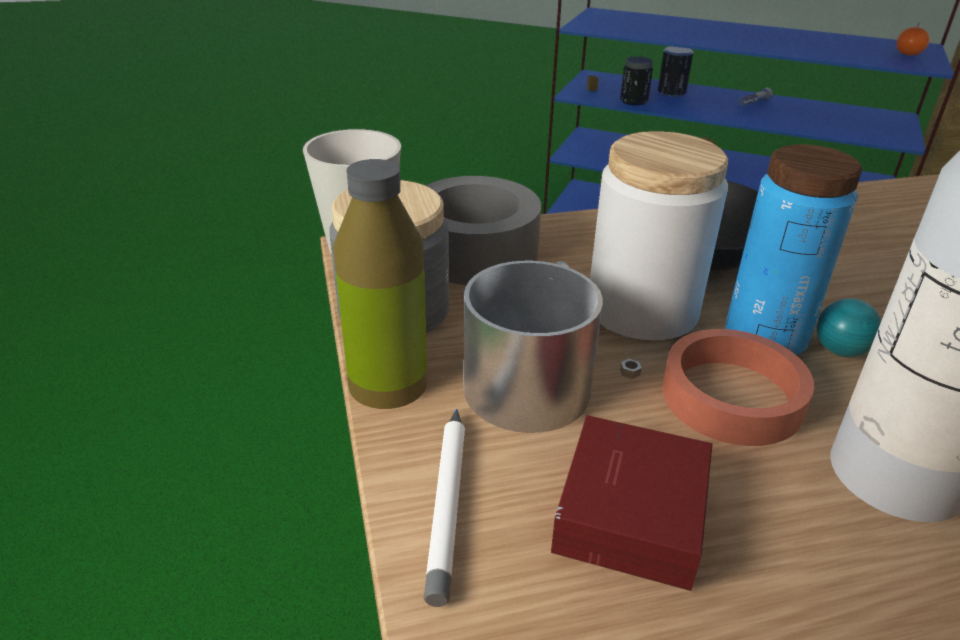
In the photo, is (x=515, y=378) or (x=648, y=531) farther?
(x=515, y=378)

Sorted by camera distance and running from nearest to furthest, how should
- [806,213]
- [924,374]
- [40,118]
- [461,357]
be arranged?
[924,374] → [806,213] → [461,357] → [40,118]

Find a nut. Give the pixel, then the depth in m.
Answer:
(630,368), 0.530 m

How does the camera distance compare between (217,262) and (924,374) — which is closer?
(924,374)

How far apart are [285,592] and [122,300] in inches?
36.88

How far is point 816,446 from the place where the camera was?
1.536ft

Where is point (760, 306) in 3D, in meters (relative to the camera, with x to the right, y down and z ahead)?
(0.195, -0.009, 0.519)

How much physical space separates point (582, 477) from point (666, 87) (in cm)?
171.2

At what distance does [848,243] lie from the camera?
0.688m

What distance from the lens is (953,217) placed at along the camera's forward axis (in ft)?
1.128

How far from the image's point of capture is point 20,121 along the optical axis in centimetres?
264.3

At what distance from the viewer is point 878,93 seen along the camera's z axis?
3.063 meters

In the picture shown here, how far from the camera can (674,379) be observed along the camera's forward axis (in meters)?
0.483

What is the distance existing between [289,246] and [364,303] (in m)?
1.564

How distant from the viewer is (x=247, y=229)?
201.0 cm

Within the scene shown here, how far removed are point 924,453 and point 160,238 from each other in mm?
1921

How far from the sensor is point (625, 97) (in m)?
1.859

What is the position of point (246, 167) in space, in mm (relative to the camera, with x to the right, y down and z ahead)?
(-735, -480, 2346)
